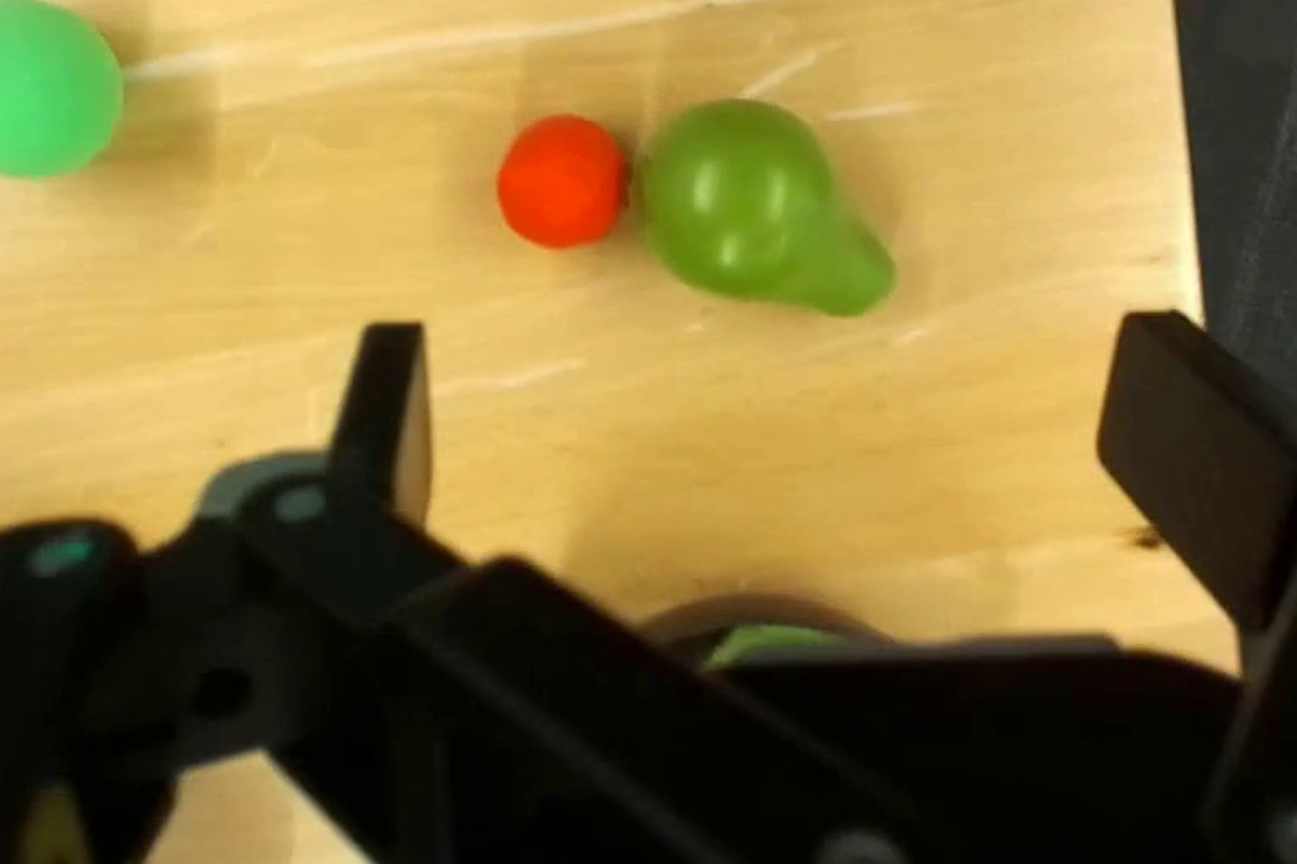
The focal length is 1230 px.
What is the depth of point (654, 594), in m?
0.481
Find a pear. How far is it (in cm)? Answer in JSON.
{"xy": [746, 207], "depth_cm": 38.7}
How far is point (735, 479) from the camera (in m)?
0.468
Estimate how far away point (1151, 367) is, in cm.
14.9
